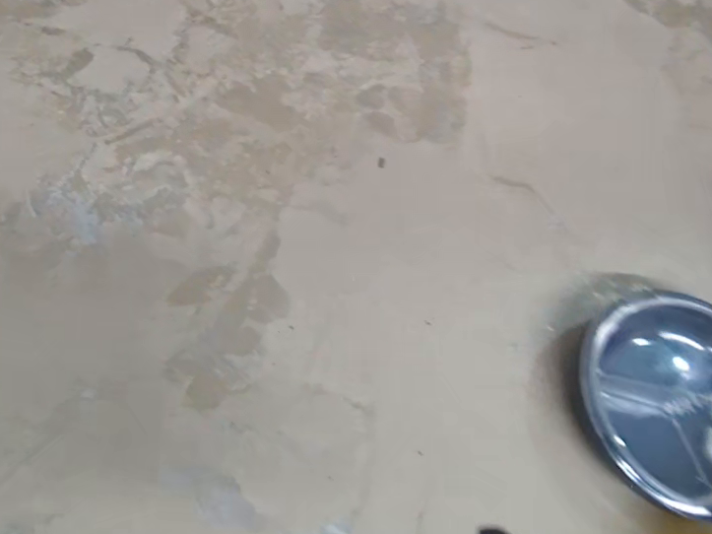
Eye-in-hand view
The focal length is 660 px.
point (x=630, y=253) vs point (x=167, y=200), which is further away
Point (x=630, y=253)

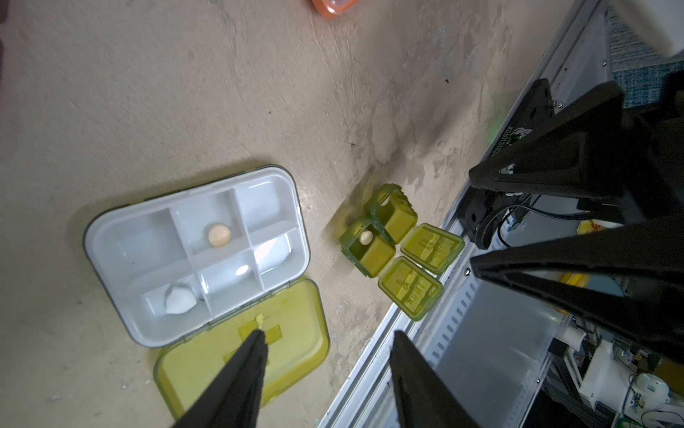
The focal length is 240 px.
point (x=457, y=115) vs point (x=425, y=52), which is further away
Point (x=457, y=115)

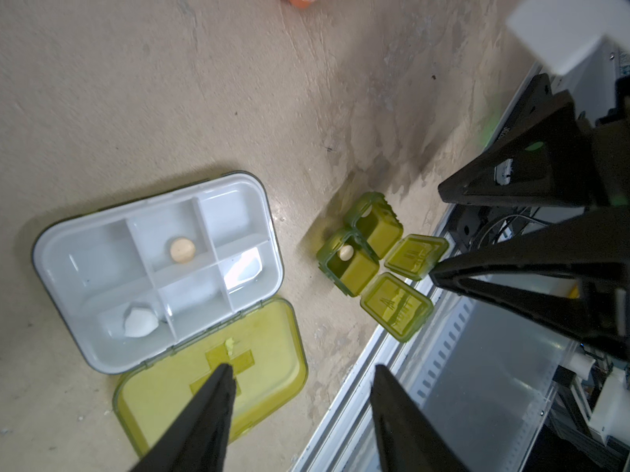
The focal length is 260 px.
point (x=97, y=99) vs point (x=195, y=177), which is further away
Point (x=195, y=177)

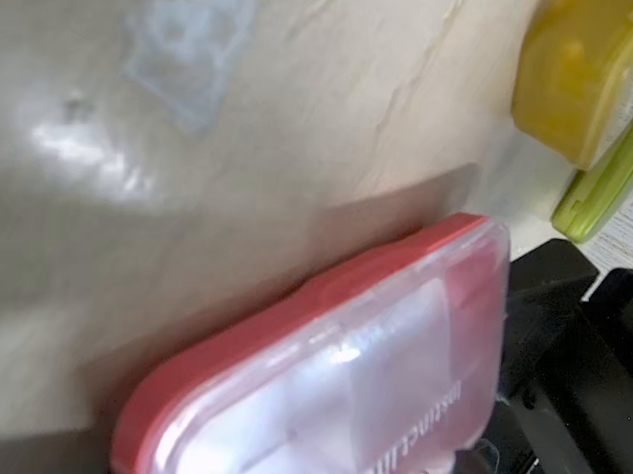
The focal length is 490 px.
point (x=416, y=199) vs point (x=198, y=387), which is further away
Point (x=416, y=199)

